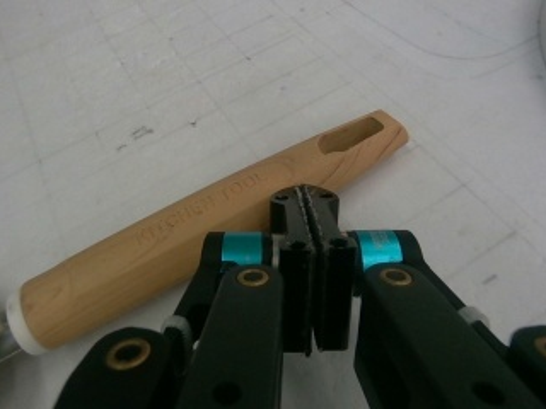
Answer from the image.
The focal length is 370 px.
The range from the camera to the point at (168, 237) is 10 cm.
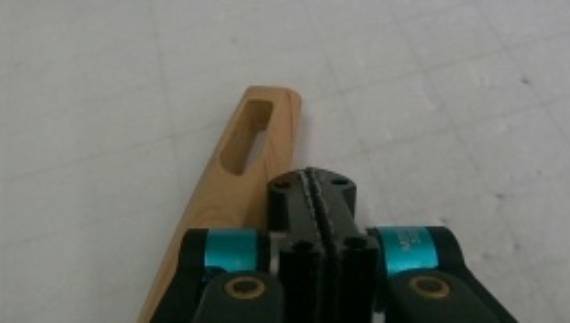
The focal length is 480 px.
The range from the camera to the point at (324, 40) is 14 cm.
